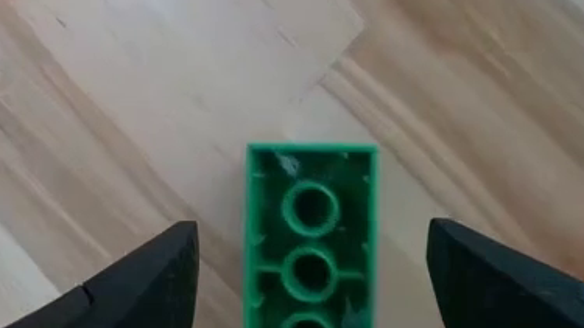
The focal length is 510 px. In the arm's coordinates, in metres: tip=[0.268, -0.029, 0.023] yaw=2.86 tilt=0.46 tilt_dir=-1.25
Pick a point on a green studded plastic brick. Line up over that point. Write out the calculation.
Green studded plastic brick: pixel (307, 272)
Spot straight below the gripper: (333, 229)
Error right in the picture ≈ -0.006 m
Error up in the picture ≈ -0.010 m
Picture right, in the arm's axes = (cos(yaw), sin(yaw)) = (cos(2.86), sin(2.86)) = (-0.961, 0.278)
Picture up, in the arm's axes = (-sin(yaw), cos(yaw)) = (-0.278, -0.961)
Move = error right × picture right + error up × picture up = -0.006 × (-0.961, 0.278) + (-0.010) × (-0.278, -0.961) = (0.009, 0.008) m
New position = tip + move = (0.268, -0.029) + (0.009, 0.008) = (0.277, -0.021) m
Length of the move = √(0.009² + 0.008²) = 0.012 m
Lined up before the move (within 0.02 m)? 0.012 < 0.02, so yes
